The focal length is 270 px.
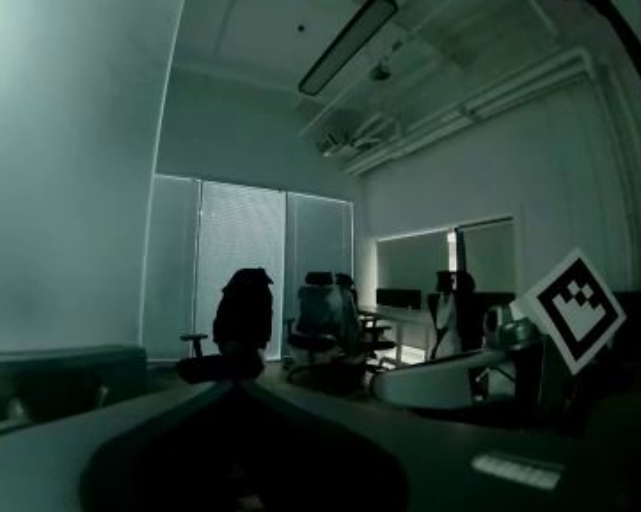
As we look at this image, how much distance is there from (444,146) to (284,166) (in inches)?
79.25

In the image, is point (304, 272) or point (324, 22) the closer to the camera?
point (324, 22)

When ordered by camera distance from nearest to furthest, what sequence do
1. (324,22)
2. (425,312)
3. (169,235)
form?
(324,22)
(169,235)
(425,312)

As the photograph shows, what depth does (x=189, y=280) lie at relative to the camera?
8.960 feet

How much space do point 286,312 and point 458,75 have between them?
3422 millimetres

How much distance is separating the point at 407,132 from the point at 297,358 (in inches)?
113.63

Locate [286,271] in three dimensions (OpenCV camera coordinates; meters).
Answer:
(-0.420, 0.193, 3.409)

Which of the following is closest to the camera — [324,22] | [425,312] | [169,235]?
[324,22]

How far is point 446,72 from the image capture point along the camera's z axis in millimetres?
2742

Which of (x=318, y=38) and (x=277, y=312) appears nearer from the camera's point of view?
(x=318, y=38)

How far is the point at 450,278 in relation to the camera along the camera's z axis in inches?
83.96

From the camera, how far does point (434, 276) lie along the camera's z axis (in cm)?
338.8

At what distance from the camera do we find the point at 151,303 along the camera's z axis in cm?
248.5

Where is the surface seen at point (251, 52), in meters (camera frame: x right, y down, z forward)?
(-0.601, -2.191, 2.386)

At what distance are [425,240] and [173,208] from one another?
3098 mm

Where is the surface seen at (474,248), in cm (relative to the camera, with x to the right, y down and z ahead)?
(173.8, -8.1, 301.3)

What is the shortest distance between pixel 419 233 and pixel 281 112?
8.008 feet

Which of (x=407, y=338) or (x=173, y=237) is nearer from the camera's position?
(x=173, y=237)

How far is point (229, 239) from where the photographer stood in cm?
301.8

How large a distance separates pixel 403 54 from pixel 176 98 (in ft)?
8.682

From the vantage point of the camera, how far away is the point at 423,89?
3.022 metres

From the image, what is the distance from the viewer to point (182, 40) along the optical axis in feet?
6.570

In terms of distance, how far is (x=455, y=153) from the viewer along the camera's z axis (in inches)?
122.27
